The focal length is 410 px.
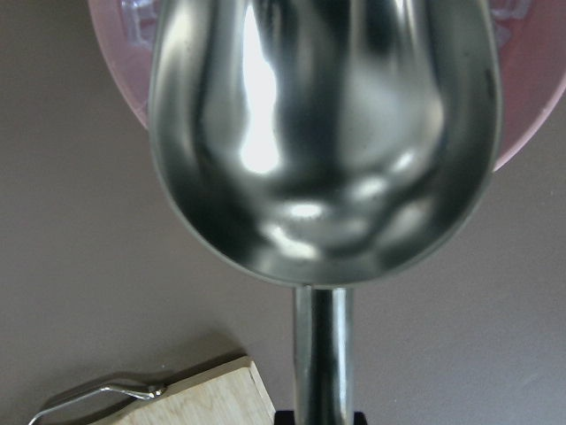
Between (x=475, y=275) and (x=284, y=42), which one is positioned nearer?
(x=284, y=42)

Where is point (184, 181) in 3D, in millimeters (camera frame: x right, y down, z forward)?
(-30, -9, 124)

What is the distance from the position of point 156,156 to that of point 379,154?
0.07 metres

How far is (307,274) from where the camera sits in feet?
0.37

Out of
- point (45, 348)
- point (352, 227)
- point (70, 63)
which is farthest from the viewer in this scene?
point (45, 348)

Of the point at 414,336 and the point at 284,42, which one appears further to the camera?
the point at 414,336

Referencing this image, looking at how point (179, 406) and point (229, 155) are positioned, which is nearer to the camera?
point (229, 155)

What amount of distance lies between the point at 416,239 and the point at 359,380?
7.31 inches

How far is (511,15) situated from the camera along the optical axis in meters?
0.18

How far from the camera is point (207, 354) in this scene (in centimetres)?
27.4

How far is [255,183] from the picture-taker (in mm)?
121

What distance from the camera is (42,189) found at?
259 millimetres

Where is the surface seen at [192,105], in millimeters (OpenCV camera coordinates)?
(-28, -32, 124)

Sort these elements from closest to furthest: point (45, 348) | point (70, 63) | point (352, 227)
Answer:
1. point (352, 227)
2. point (70, 63)
3. point (45, 348)

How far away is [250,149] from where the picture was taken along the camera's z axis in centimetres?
12.1

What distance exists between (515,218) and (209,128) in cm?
22.8

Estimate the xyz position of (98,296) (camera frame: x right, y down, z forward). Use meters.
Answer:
(-0.122, 0.056, 0.268)

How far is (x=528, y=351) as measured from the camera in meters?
0.28

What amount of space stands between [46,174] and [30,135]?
2.6cm

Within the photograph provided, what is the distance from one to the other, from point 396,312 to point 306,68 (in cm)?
20.0

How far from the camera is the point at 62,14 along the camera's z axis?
246mm

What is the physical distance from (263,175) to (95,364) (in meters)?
0.23

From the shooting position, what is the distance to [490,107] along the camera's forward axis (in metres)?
0.14
